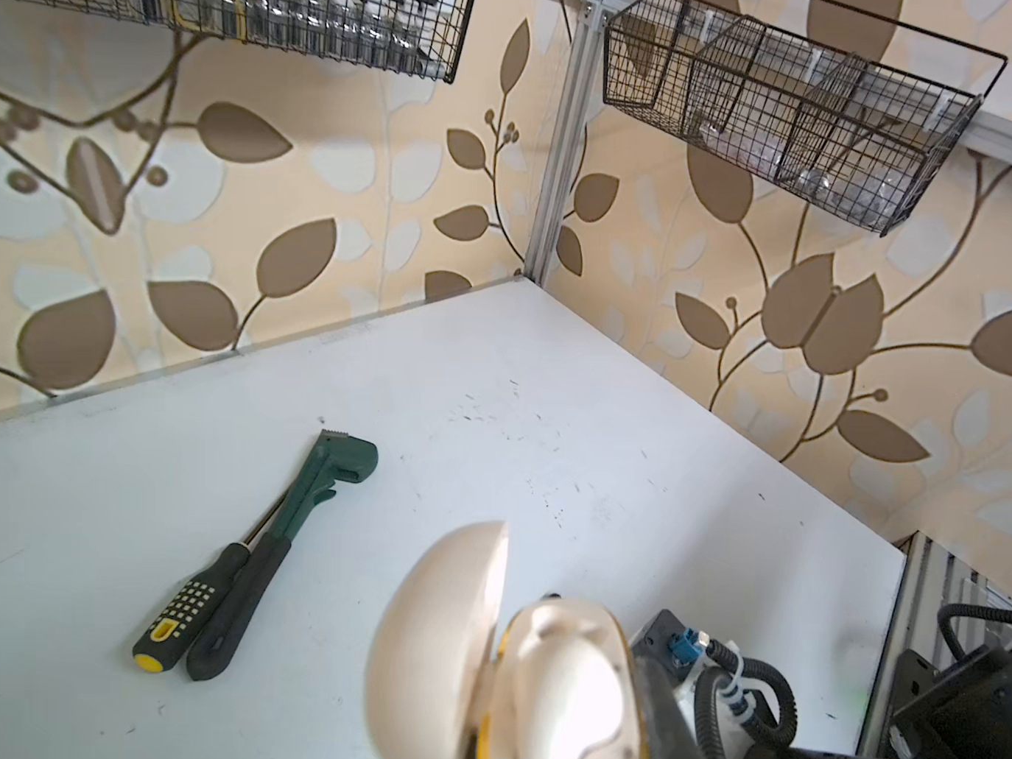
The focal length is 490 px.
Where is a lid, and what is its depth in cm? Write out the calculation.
Position in the image: (436, 629)
Opposite edges: (373, 640), (481, 667)
Apparent size = sqrt((481 - 373)^2 + (667 - 640)^2) = 111 px
True size ≈ 1.6 cm
Distance = focal length * true size / apparent size = 490 * 1.6 / 111 = 7.1 cm
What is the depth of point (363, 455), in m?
0.485
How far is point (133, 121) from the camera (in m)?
0.422
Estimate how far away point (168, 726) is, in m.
0.316
